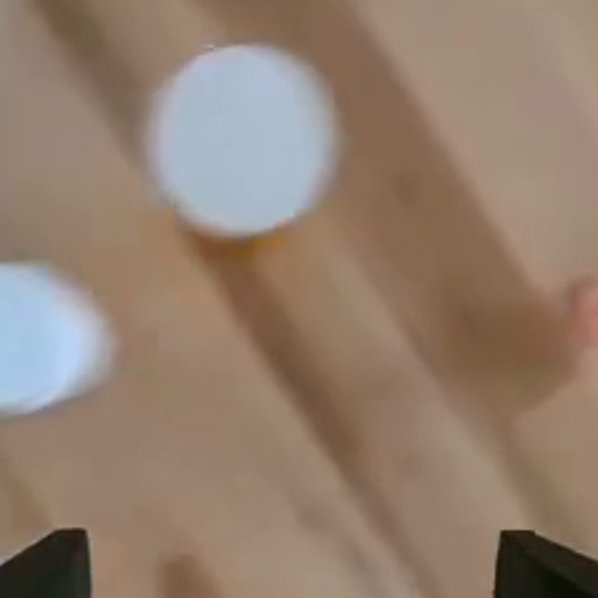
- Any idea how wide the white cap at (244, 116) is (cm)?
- 4.6 cm wide.
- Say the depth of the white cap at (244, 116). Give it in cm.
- Around 20.0 cm.
